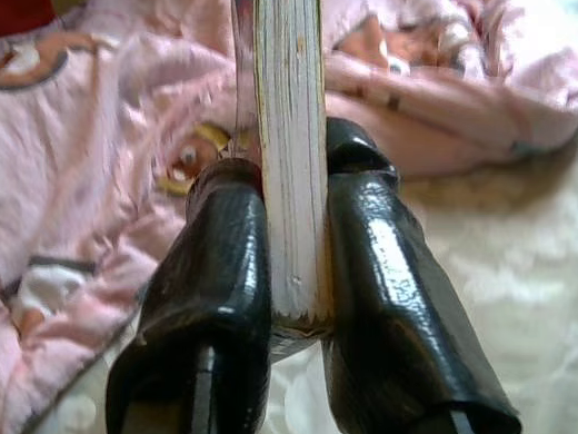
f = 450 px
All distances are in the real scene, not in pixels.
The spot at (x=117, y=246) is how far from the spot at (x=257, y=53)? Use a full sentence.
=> The spot at (x=257, y=53) and the spot at (x=117, y=246) are 11.9 inches apart.
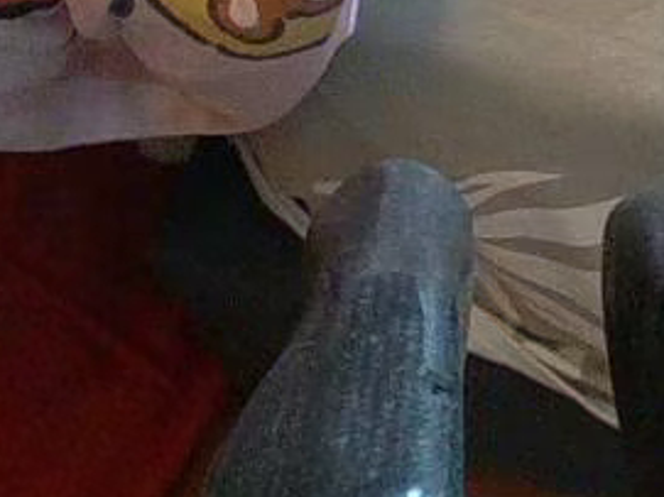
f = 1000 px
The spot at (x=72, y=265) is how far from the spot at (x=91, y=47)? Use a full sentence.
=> The spot at (x=91, y=47) and the spot at (x=72, y=265) are 9.0 inches apart.
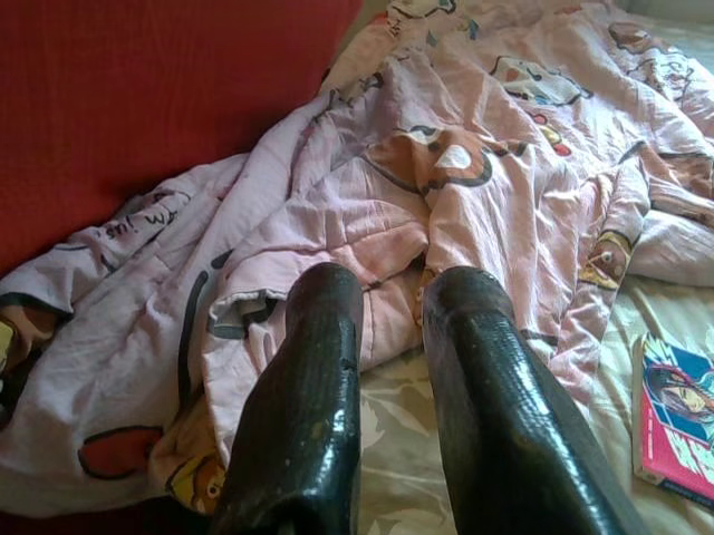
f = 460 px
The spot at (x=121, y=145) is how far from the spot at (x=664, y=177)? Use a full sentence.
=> The spot at (x=664, y=177) and the spot at (x=121, y=145) are 26.9 inches apart.
